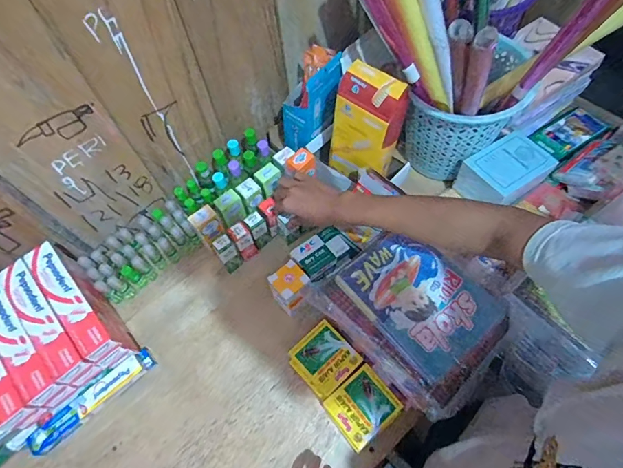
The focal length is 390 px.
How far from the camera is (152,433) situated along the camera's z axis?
0.645 meters

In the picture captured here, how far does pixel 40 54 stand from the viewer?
514 millimetres

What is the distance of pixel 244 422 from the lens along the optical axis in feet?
2.106

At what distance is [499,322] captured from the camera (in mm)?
579

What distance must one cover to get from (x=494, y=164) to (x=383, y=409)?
1.600 feet

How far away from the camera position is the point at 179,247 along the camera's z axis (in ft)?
2.564

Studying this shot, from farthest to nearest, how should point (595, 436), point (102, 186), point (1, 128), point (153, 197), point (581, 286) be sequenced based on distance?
point (153, 197) → point (102, 186) → point (1, 128) → point (581, 286) → point (595, 436)

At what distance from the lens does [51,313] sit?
1.947 feet

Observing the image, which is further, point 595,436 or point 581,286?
point 581,286

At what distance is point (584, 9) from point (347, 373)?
1.948 feet

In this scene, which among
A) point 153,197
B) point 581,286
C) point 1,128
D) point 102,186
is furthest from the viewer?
point 153,197

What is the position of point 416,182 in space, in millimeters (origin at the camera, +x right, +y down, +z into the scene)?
(240, -117, 887)

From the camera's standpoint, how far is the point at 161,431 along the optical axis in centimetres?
64.4

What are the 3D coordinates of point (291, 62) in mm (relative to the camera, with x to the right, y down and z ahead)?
(-41, -362, 820)

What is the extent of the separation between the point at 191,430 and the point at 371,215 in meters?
0.461

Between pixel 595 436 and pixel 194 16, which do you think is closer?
pixel 595 436

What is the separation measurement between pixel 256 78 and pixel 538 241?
0.622 meters

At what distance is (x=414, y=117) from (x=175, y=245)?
0.529 metres

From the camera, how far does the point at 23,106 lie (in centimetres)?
54.4

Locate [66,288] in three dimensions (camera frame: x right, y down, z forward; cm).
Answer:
(-38.8, 8.6, 61.3)

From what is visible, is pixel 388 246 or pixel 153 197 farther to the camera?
pixel 153 197

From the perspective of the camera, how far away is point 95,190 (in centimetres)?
70.7

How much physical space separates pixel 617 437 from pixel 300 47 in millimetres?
787
